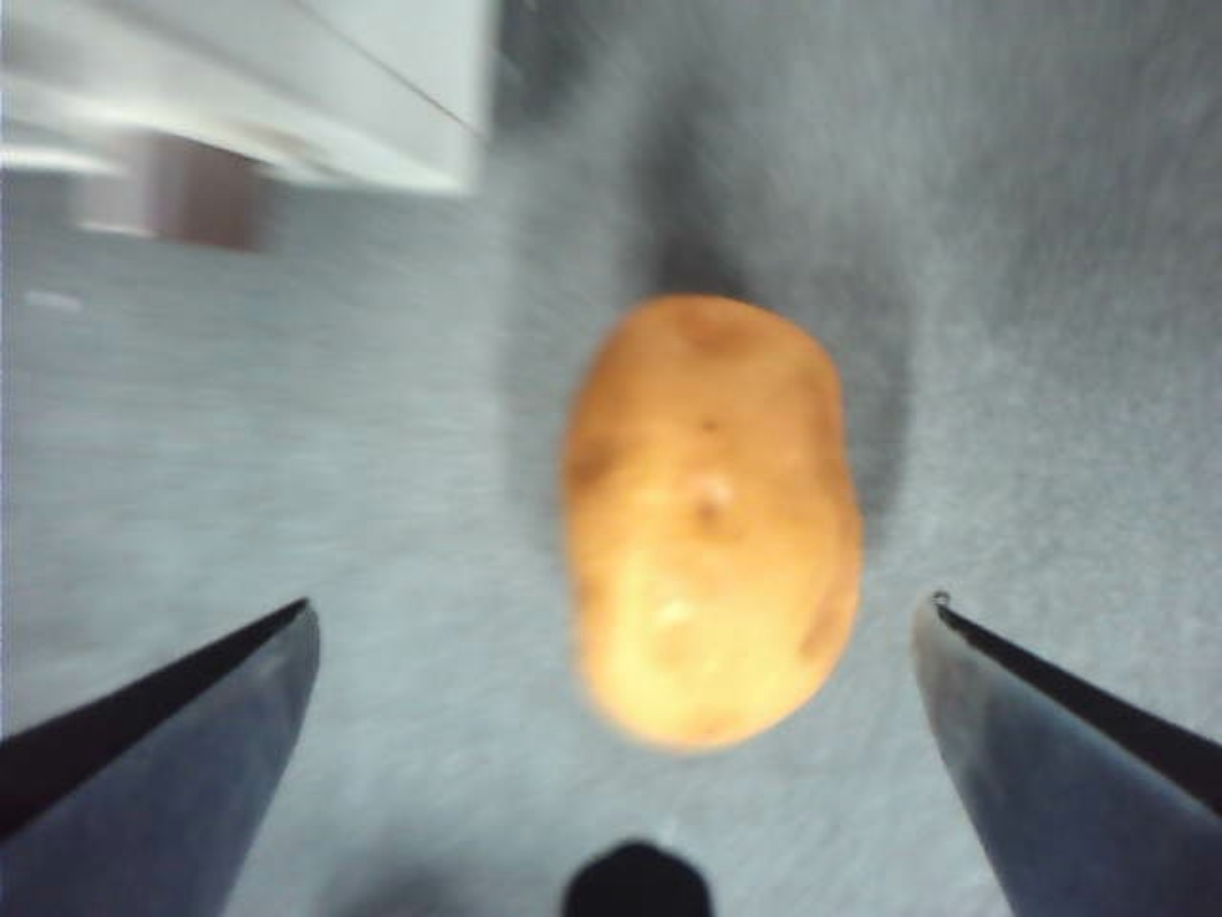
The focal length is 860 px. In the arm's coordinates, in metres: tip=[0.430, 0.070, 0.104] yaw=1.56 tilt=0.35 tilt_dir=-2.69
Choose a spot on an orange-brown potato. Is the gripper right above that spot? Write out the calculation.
Orange-brown potato: pixel (711, 518)
Going straight down, the gripper lands at: (642, 593)
Error right in the picture: about 0.012 m
Error up in the picture: about 0.014 m
Picture right, in the arm's axes = (cos(yaw), sin(yaw)) = (cos(1.56), sin(1.56)) = (0.011, 1.000)
Picture up, in the arm's axes = (-sin(yaw), cos(yaw)) = (-1.000, 0.011)
Move = error right * picture right + error up * picture up = 0.012 * (0.011, 1.000) + 0.014 * (-1.000, 0.011) = (-0.014, 0.012) m
New position = tip + move = (0.430, 0.070) + (-0.014, 0.012) = (0.416, 0.082) m
Distance to move = sqrt((-0.014)^2 + 0.012^2) = 0.018 m
Lined up (within 0.02 m)? 0.018 < 0.02, so yes
